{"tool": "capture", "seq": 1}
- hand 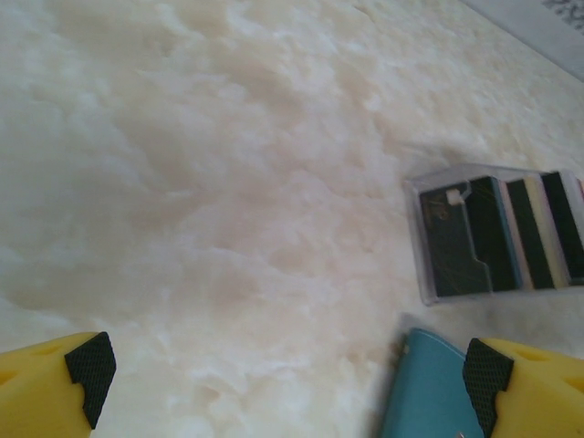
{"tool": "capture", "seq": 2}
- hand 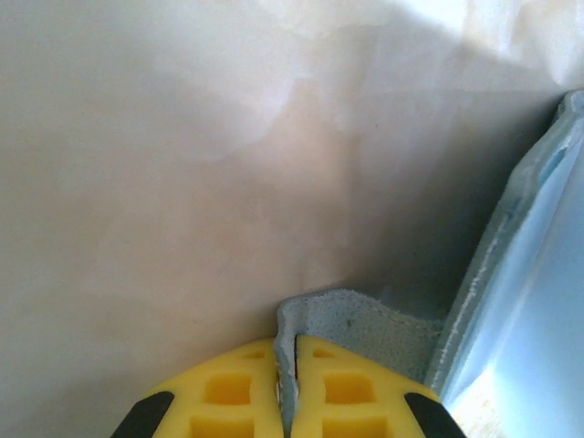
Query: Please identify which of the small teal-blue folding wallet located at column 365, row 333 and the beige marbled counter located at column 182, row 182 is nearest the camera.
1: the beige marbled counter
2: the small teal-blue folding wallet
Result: 1
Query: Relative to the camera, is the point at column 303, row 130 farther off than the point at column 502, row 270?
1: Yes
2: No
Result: 2
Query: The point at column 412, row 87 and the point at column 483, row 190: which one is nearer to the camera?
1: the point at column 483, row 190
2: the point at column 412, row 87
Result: 2
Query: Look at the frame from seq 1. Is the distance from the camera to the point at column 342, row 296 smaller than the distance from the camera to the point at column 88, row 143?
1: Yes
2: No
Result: 2
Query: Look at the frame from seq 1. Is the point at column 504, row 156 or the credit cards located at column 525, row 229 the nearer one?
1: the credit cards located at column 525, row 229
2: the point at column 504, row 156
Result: 1
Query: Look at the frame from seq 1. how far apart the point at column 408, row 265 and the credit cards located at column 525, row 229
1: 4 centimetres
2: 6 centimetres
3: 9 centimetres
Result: 3
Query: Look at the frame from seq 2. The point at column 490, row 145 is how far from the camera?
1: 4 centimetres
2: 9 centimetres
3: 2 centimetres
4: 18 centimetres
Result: 2
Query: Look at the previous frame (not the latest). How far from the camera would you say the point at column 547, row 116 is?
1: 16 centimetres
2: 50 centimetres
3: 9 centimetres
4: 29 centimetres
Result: 2
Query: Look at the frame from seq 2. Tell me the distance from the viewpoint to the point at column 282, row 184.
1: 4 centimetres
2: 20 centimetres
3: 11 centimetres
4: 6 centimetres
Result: 4
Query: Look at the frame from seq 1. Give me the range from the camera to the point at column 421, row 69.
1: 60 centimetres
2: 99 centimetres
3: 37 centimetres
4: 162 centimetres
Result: 3
